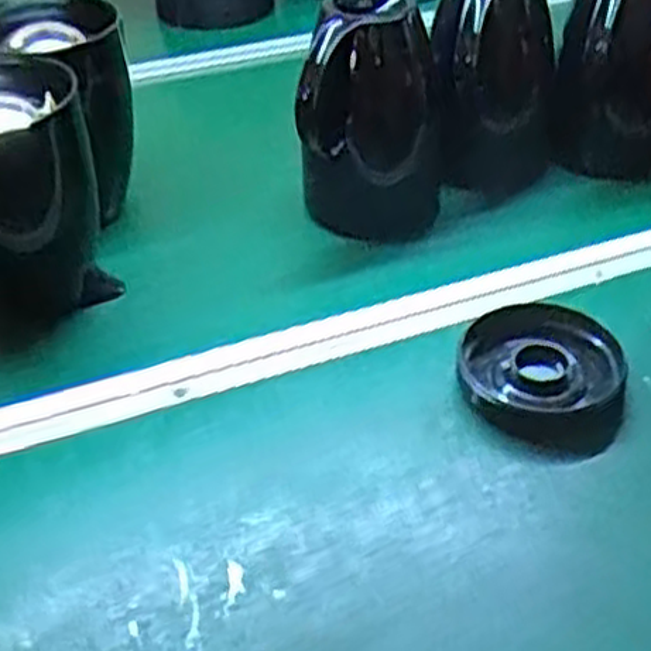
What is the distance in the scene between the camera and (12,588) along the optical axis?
621 millimetres

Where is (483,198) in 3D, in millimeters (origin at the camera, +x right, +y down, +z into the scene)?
(168, -135, 1036)

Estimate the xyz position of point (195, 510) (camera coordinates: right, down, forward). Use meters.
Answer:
(-0.085, 0.121, 0.655)

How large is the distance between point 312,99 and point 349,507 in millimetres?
364

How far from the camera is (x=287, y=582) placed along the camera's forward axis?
2.009 ft

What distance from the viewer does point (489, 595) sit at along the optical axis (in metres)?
0.600

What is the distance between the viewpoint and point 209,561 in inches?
24.61

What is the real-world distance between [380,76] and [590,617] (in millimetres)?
509

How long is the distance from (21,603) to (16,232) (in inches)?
12.67

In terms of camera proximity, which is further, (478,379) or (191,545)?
(478,379)

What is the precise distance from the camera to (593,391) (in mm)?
714

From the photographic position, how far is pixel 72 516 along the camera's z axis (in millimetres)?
663

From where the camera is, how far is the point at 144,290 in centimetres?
85.4

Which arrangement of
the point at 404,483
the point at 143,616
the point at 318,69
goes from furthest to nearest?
the point at 318,69, the point at 404,483, the point at 143,616

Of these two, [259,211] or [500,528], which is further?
[259,211]

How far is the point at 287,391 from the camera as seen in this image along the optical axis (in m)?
0.748

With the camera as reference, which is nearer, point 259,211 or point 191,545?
point 191,545

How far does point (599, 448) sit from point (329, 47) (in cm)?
39.4

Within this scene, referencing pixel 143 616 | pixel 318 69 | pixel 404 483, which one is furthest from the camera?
pixel 318 69

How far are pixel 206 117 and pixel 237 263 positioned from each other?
391 mm

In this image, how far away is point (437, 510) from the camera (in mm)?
652

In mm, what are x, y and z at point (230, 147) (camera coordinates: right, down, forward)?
(-117, -221, 1222)

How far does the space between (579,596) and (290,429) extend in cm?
23.4
